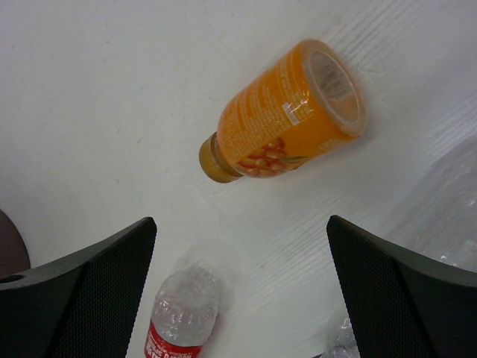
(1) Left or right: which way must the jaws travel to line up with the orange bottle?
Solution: Right.
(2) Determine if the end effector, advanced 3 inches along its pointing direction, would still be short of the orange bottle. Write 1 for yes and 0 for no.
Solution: 0
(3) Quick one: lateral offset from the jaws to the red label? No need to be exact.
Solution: Left: 3 inches.
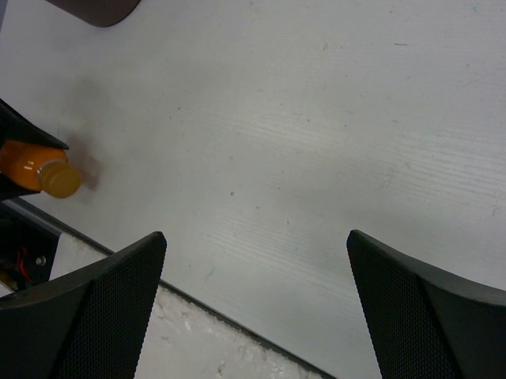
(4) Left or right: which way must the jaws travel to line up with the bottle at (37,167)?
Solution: Left.
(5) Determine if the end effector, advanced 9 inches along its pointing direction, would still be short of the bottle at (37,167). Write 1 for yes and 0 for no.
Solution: 0
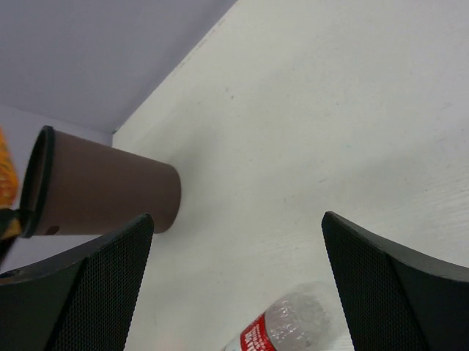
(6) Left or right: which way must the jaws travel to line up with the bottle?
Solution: Right.
